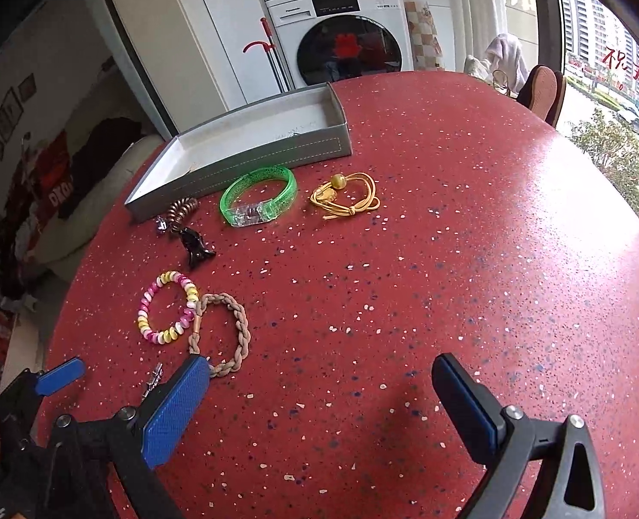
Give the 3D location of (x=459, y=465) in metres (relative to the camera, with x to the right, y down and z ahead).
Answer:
(0.068, 0.097, 0.084)

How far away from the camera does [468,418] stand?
0.221 ft

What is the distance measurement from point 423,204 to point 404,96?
11.00 inches

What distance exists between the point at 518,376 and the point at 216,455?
175 millimetres

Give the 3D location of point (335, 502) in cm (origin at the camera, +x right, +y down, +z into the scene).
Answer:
(0.8, 11.6, 8.7)

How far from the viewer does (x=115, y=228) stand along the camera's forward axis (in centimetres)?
33.2

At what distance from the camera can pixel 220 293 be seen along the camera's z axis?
0.185 metres

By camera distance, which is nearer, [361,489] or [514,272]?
[361,489]

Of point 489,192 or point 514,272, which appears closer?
point 514,272

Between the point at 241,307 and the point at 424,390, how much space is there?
0.399 ft

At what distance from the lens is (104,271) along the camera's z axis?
266 millimetres

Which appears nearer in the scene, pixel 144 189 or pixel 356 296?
pixel 356 296

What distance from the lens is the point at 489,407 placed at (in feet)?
0.203

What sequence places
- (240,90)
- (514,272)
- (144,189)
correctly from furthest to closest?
1. (240,90)
2. (144,189)
3. (514,272)

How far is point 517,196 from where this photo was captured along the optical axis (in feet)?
0.581

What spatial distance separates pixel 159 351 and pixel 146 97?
1209mm

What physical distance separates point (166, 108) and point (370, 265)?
1201mm

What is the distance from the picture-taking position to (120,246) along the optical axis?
0.286 metres

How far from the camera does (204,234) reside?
0.237 metres

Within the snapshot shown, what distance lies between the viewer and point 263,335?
156 millimetres

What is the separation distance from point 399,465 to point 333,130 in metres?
0.263

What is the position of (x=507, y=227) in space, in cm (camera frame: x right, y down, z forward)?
(14.0, -2.7, 16.1)

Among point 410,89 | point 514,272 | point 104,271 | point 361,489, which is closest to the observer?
point 361,489
